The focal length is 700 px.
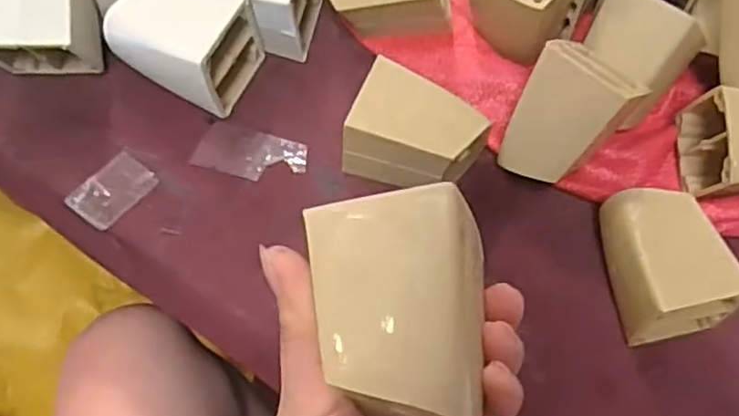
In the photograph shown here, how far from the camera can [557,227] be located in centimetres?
40.9

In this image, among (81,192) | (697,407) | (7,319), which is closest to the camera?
(697,407)

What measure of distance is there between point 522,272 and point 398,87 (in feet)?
0.419

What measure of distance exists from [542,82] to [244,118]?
19.0cm

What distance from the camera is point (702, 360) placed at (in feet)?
1.266

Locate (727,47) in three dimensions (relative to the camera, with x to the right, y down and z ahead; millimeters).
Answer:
(211, -94, 401)

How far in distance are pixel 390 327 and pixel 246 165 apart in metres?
0.246

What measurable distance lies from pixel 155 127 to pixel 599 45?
0.279 meters

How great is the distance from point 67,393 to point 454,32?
0.369 meters

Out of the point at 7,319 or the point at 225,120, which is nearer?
the point at 225,120

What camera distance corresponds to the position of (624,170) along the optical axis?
427mm

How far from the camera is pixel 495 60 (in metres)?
0.437

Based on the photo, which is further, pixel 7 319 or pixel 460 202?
pixel 7 319

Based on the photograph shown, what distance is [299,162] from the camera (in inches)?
17.45

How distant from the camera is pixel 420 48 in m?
0.451

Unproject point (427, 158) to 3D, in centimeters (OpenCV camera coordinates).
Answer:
(3.3, -2.8, 39.2)

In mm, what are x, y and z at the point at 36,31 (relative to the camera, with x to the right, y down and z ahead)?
(-190, -101, 417)

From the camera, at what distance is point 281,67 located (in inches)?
18.46

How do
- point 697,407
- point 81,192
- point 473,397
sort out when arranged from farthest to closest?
point 81,192 → point 697,407 → point 473,397

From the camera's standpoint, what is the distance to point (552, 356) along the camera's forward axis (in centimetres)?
38.0

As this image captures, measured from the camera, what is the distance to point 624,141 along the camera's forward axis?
434mm

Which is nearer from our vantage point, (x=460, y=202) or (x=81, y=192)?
(x=460, y=202)

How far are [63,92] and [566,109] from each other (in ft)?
1.028
